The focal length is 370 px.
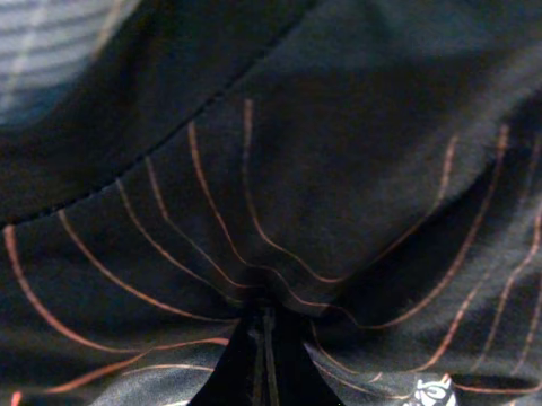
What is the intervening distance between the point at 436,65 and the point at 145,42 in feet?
0.199

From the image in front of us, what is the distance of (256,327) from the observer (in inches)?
3.12

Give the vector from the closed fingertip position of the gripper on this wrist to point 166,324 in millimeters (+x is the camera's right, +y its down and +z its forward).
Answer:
(-24, -3, -1)

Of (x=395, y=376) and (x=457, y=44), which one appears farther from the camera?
(x=395, y=376)

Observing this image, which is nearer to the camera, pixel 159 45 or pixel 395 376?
pixel 159 45

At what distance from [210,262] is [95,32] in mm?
56

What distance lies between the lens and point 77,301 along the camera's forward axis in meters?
0.089

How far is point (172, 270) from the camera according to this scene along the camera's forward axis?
0.297 feet

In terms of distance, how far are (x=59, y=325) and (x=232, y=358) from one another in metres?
0.052

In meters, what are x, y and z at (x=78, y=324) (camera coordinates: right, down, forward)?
(-0.049, 0.031, 0.090)

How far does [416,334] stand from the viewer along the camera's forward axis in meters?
0.097

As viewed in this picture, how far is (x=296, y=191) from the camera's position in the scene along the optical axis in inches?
3.38

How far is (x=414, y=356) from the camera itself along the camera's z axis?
0.098 metres

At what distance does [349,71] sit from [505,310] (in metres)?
0.075

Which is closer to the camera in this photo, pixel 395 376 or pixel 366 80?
pixel 366 80

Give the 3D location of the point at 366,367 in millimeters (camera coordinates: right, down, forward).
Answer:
(25, 44, 98)

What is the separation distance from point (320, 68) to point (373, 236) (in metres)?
0.041

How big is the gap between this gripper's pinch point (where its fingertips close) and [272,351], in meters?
0.026

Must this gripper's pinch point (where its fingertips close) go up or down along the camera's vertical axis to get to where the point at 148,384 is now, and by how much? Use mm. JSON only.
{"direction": "down", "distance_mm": 19}

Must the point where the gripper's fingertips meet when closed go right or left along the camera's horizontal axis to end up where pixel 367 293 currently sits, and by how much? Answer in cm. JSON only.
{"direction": "right", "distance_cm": 2.8}

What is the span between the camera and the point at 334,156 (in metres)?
0.083

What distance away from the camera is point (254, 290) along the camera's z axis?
0.096 meters

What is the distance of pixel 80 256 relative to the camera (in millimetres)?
87

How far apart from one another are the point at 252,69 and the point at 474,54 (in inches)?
1.82

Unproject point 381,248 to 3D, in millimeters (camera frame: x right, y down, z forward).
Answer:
(27, 11, 92)
